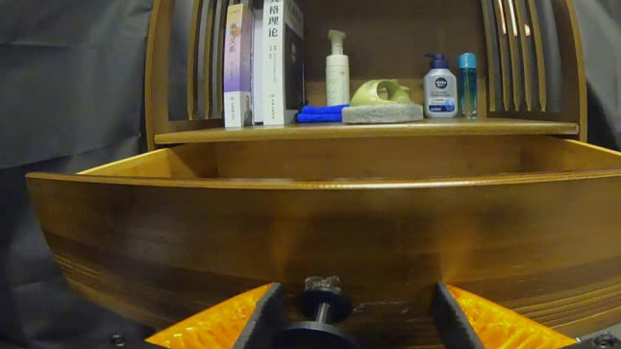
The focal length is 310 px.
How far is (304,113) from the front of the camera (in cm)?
51.0

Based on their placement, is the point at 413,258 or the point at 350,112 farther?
the point at 350,112

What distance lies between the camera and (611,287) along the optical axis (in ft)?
0.38

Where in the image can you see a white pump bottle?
(338, 68)

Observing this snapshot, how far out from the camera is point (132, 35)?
32.27 inches

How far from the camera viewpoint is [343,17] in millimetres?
621

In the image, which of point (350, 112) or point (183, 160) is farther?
point (183, 160)

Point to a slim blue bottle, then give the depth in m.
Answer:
(467,86), 0.513 m

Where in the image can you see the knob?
(319, 325)

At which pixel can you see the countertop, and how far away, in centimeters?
(371,131), 32.1 centimeters

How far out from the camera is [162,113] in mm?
399

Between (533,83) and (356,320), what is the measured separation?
0.46 m

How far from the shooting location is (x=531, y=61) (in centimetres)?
36.9

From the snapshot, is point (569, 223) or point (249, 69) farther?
point (249, 69)

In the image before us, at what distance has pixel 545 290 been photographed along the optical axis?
5.00 inches

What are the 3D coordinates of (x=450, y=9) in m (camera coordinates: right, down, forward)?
(0.294, -0.426, 0.560)

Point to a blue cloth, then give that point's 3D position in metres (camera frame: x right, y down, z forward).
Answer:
(319,112), at (0.013, -0.115, 0.509)

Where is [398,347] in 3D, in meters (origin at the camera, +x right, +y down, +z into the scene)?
(0.045, 0.115, 0.150)

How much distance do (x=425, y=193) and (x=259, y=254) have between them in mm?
88

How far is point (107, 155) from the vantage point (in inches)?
31.14

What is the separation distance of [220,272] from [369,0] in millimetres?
692

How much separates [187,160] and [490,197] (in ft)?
1.28
